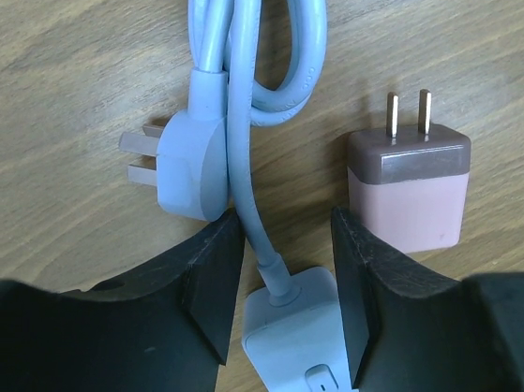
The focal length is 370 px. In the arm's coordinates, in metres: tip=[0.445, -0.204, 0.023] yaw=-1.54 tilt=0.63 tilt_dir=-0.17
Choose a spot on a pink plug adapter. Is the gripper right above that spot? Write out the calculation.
Pink plug adapter: at (407, 169)
Spot straight below the gripper: (286, 208)
Offset right in the picture ~ 0.038 m
Offset up in the picture ~ 0.023 m
Picture right, in the arm's axes = (cos(yaw), sin(yaw)) = (cos(-1.54), sin(-1.54)) = (0.031, -1.000)
Picture up, in the arm's axes = (-sin(yaw), cos(yaw)) = (1.000, 0.031)
Move = offset right * picture right + offset up * picture up = 0.038 * (0.031, -1.000) + 0.023 * (1.000, 0.031) = (0.024, -0.037) m
Target = tip + move = (0.445, -0.204) + (0.024, -0.037) = (0.469, -0.241) m
Distance to move = sqrt(0.024**2 + (-0.037)**2) = 0.044 m
Lined up (within 0.02 m)? 0.044 >= 0.02, so no
